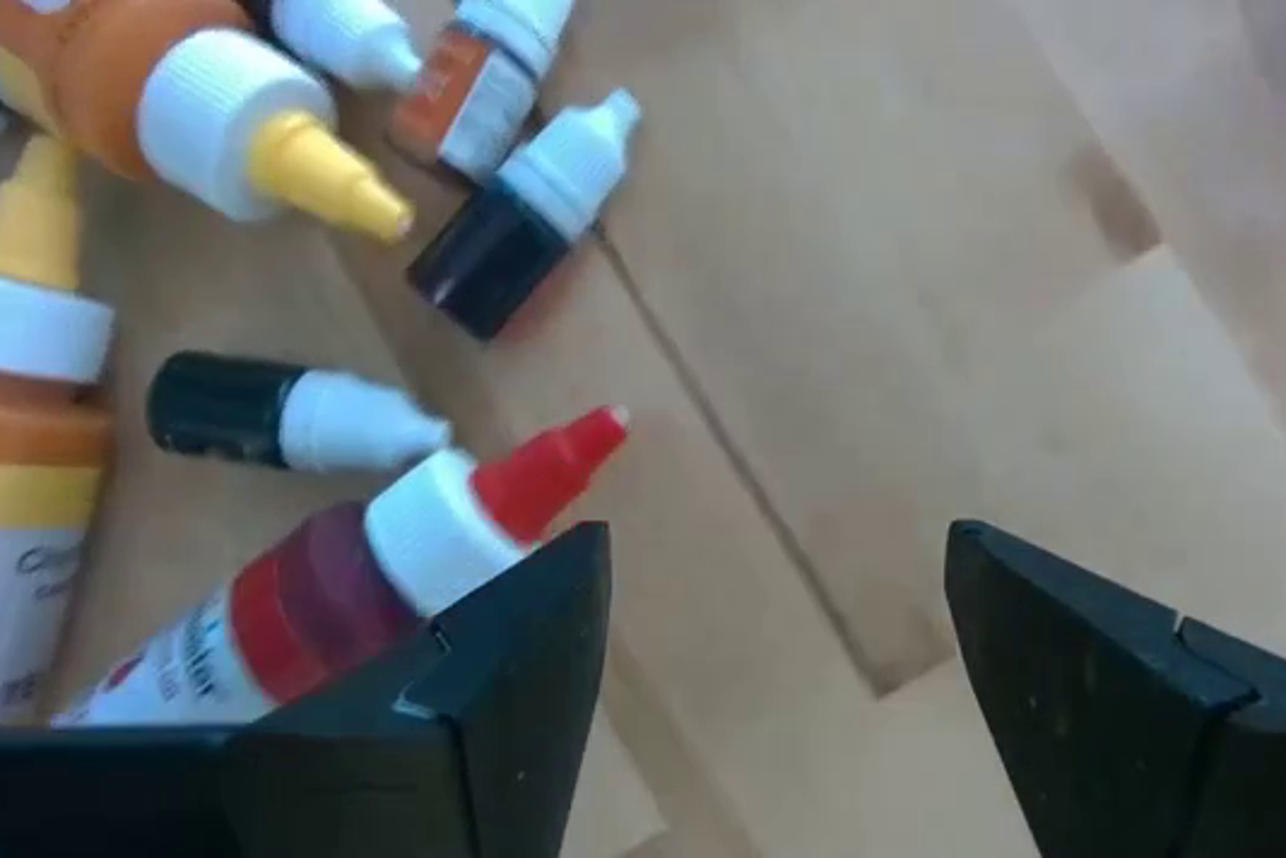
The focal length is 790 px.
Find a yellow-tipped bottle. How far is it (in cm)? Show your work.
Position in the image: (309, 172)
Edge pixels: (256, 138), (414, 216)
Size in the image = √((414 - 256)² + (216 - 138)²) = 176 px
Real size ≈ 2.7 cm
Distance from the camera = focal length · real size / size in the image = 790 · 2.7 / 176 = 12.1 cm
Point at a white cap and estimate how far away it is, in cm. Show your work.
Position in the image: (567, 167)
Edge pixels: (552, 124), (615, 187)
Size in the image = √((615 - 552)² + (187 - 124)²) = 89 px
Real size ≈ 1.4 cm
Distance from the camera = focal length · real size / size in the image = 790 · 1.4 / 89 = 12.4 cm
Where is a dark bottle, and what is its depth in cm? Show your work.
Position in the image: (523, 220)
Edge pixels: (444, 310), (629, 97)
Size in the image = √((629 - 444)² + (310 - 97)²) = 282 px
Real size ≈ 4.8 cm
Distance from the camera = focal length · real size / size in the image = 790 · 4.8 / 282 = 13.4 cm
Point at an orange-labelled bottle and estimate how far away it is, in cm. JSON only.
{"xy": [32, 328], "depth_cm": 12.6}
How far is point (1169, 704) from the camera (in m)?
0.063
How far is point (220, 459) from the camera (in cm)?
13.7
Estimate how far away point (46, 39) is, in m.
0.117
